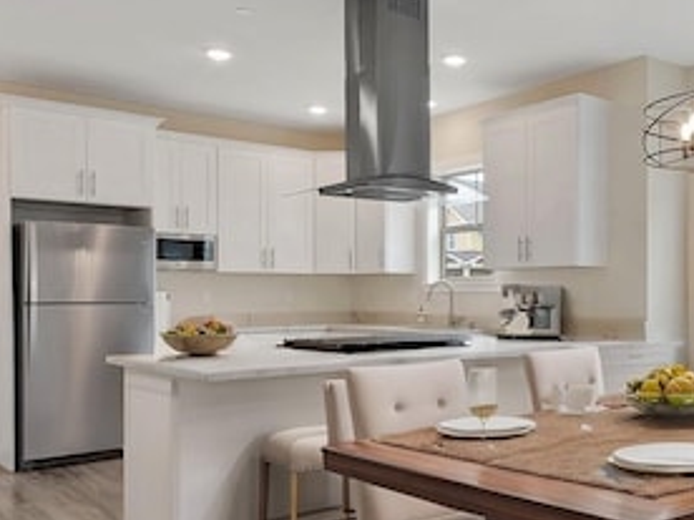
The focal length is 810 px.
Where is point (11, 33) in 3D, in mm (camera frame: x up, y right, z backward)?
(1242, -1817, -4957)

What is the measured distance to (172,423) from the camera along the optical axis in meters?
3.14

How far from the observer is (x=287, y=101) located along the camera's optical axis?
629 cm

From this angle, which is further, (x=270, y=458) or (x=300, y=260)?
(x=300, y=260)

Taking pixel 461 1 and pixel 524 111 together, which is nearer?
pixel 461 1

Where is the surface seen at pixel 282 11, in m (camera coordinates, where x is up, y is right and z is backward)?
(1.27, -0.30, -4.36)

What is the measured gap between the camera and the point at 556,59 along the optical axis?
16.2ft

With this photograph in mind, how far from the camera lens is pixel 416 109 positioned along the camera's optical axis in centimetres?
386

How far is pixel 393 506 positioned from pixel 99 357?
12.3 feet

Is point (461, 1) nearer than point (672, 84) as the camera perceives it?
Yes

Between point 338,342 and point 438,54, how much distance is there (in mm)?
1941

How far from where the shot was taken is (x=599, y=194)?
4.92m

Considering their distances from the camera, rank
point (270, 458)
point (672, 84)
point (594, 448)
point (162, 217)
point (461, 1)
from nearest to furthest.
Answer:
point (594, 448)
point (270, 458)
point (461, 1)
point (672, 84)
point (162, 217)

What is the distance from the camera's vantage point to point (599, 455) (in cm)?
190

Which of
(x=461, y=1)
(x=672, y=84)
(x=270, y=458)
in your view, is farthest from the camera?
(x=672, y=84)

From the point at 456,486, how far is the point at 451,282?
4703 millimetres

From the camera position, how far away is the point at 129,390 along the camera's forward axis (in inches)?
142

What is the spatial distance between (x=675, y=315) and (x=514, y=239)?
1.15 meters

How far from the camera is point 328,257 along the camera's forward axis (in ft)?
22.9

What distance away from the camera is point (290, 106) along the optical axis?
645 centimetres

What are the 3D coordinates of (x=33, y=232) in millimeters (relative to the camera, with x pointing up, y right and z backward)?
(155, -1929, -5519)

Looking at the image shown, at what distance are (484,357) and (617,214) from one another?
1.69 metres

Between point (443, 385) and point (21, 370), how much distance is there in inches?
146
